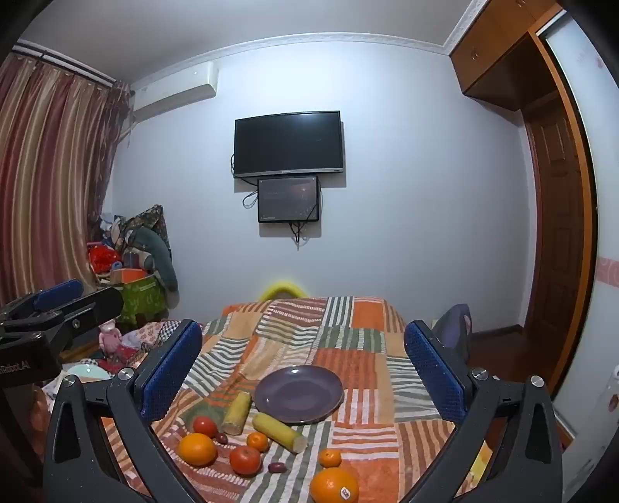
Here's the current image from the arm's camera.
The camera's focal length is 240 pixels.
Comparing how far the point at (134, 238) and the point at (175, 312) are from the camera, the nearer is the point at (134, 238).
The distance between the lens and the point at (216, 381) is 50 cm.
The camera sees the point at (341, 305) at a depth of 89 cm.
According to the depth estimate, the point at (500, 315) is 146 cm from the camera.
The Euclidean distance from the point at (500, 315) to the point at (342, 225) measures 157 cm.
